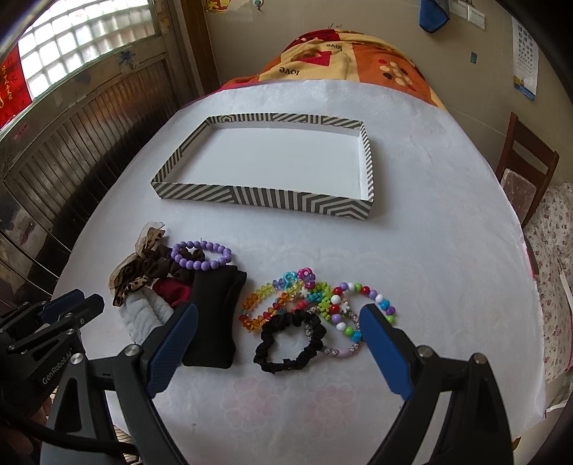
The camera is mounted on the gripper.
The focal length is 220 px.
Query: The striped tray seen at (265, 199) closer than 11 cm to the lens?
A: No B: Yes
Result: A
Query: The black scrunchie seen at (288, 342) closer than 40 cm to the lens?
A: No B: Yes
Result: B
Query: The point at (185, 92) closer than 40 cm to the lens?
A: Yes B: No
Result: B
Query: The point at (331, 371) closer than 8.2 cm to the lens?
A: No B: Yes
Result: A
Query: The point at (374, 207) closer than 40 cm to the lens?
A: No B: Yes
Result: B
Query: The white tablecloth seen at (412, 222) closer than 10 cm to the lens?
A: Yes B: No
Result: B
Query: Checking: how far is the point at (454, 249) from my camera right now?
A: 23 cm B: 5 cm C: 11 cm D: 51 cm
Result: A
